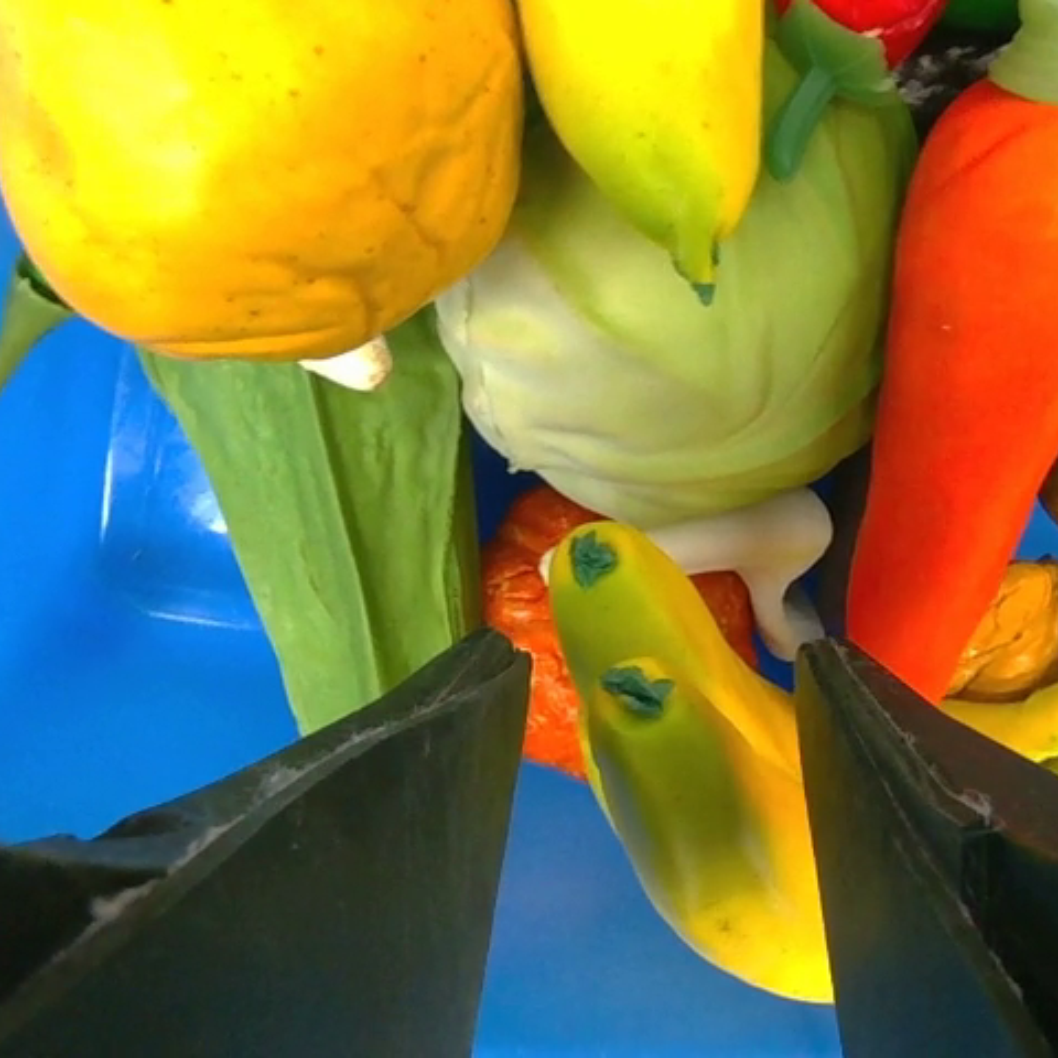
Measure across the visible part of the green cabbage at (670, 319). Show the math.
Physical span ≈ 7.7 cm
Opposite edges: (440, 336), (884, 304)
Apparent span = √((884 - 440)² + (336 - 304)²) = 445 px
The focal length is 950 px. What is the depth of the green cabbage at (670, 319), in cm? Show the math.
Distance = focal length · physical span / apparent span = 950 · 7.7 / 445 = 16.4 cm
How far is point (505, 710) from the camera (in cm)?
13.2
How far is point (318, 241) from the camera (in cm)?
9.1
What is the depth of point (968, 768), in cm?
8.7
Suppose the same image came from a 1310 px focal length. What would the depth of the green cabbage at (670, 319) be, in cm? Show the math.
Distance = focal length · physical span / apparent span = 1310 · 7.7 / 445 = 22.7 cm
